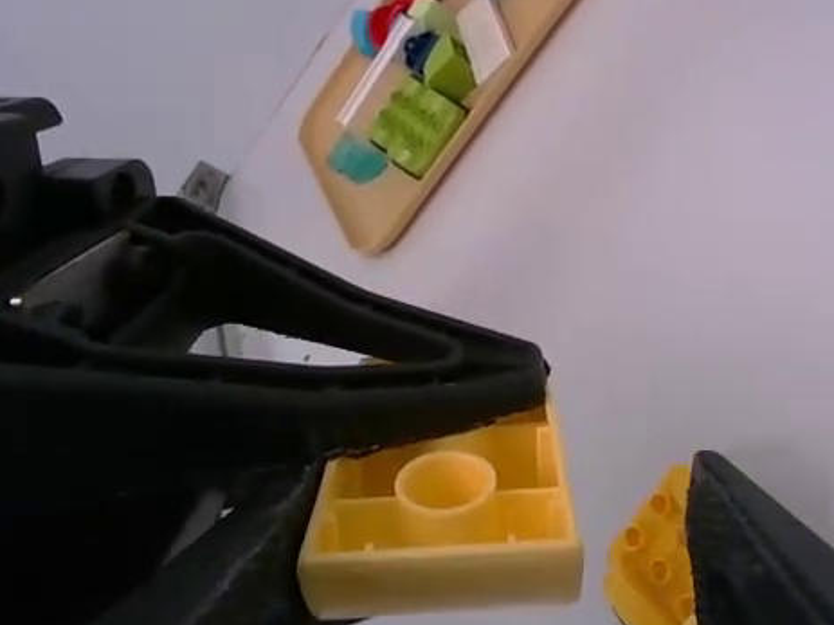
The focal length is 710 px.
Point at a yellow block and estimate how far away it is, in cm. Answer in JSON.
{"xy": [449, 523], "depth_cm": 8.3}
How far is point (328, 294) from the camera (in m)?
0.126
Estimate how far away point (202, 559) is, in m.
0.066
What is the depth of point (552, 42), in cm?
47.4
